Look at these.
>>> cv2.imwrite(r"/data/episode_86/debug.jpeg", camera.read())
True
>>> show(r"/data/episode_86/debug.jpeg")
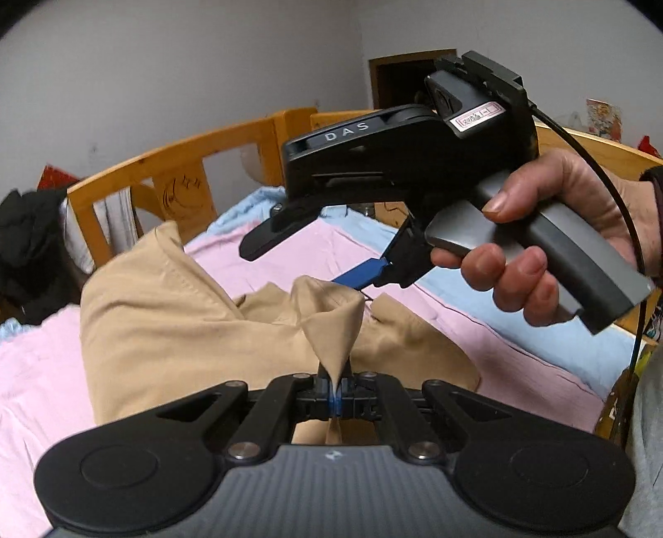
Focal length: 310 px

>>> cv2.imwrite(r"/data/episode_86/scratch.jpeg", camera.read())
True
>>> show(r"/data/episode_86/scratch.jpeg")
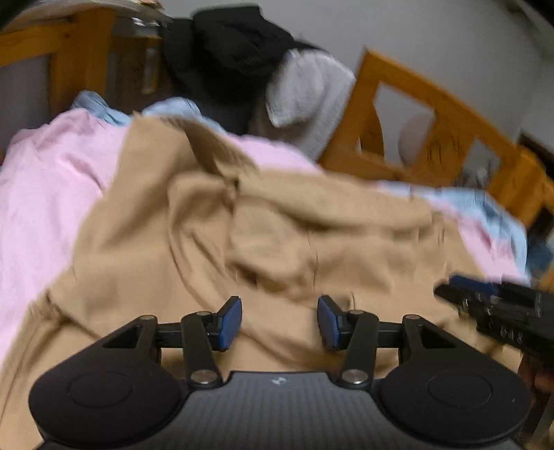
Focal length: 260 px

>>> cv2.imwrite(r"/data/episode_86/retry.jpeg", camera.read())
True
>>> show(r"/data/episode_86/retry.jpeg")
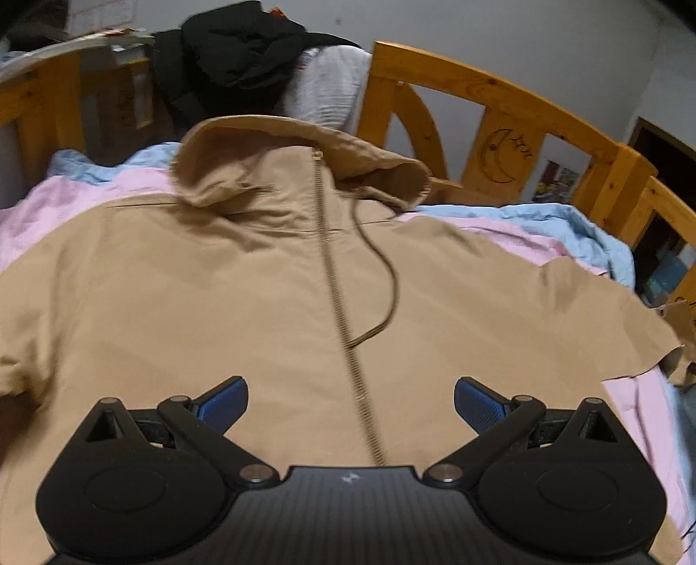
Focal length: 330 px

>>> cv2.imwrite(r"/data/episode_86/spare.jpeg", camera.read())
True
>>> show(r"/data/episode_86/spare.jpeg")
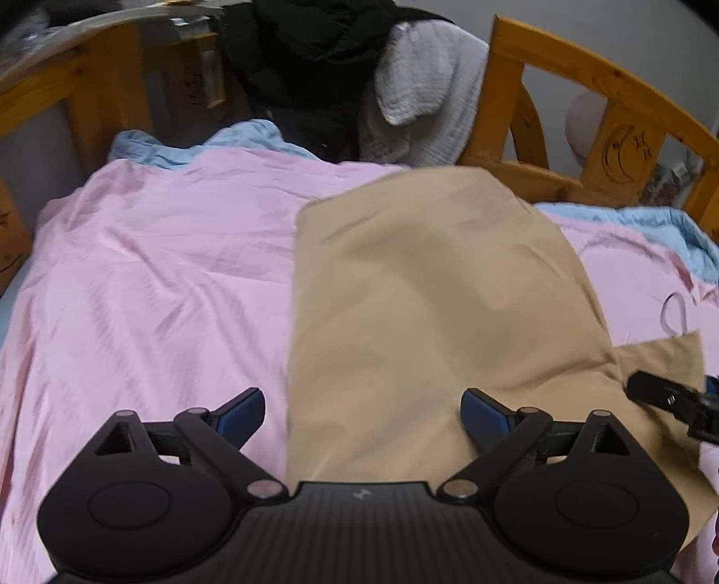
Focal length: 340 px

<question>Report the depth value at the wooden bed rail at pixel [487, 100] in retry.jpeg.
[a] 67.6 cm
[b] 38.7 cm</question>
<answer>[b]</answer>
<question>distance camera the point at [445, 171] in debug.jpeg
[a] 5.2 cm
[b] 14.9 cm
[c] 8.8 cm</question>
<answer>[b]</answer>
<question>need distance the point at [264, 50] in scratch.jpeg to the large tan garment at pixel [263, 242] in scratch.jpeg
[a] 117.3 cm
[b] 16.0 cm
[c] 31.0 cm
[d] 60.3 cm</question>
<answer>[d]</answer>
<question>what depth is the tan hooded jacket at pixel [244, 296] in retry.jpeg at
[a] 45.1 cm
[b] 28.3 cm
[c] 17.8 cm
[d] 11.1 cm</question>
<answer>[b]</answer>
